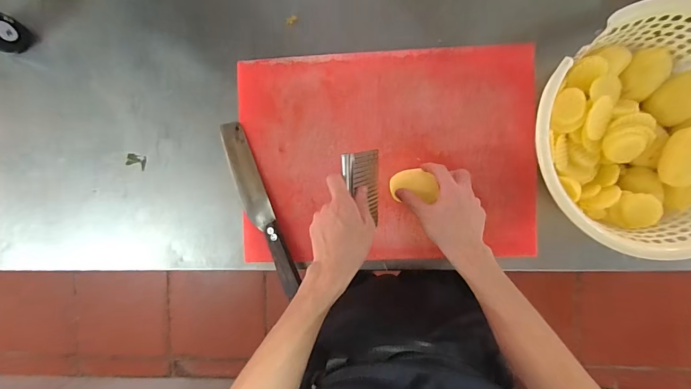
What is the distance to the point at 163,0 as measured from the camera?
2.182 ft

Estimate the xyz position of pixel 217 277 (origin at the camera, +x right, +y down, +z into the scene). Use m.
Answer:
(-0.550, 0.358, 1.573)

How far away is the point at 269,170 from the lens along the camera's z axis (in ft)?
2.075

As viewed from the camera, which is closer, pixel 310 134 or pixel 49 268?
pixel 310 134

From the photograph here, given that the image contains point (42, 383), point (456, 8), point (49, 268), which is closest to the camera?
point (456, 8)

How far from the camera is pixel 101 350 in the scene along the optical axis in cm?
153.1

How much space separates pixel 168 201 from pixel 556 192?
64.3 centimetres

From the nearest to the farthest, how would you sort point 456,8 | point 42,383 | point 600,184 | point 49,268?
point 600,184
point 456,8
point 49,268
point 42,383

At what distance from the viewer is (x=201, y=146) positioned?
658 mm

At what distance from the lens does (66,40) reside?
0.718 meters

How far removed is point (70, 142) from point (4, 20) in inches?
8.72

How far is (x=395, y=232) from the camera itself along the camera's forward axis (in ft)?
2.050

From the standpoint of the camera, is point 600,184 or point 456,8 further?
point 456,8

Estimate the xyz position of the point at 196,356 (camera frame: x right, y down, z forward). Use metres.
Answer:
(-0.636, 0.688, 1.553)

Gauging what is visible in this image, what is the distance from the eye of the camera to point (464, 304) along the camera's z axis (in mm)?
543

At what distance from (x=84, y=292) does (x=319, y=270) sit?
1.593m

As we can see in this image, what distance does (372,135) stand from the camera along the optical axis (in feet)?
2.045

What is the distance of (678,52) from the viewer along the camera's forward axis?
1.852 feet

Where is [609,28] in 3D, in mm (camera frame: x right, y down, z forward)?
(363, -228, 502)

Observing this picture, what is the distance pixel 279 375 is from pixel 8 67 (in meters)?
0.769

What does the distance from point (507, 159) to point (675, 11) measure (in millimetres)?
287

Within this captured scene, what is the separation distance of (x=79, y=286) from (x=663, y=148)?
1.989 meters

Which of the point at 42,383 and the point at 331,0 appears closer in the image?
the point at 331,0
